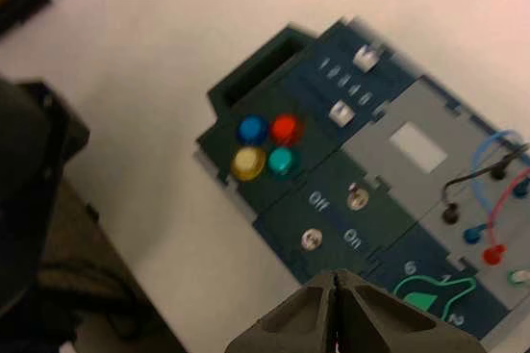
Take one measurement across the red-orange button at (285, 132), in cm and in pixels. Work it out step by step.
Physical size ≈ 2.9 cm
Edge pixels: (285, 114), (285, 145)
Size in the image = 145 − 114 = 31 px
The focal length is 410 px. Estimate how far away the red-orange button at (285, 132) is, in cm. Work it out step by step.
Depth = focal length × physical size / size in the image = 410 × 2.9 / 31 = 38.4 cm
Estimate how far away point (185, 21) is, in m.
0.568
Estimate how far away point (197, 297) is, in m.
0.445
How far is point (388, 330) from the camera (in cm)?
8.8
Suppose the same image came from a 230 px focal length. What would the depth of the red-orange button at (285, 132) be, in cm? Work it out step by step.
Depth = focal length × physical size / size in the image = 230 × 2.9 / 31 = 21.5 cm
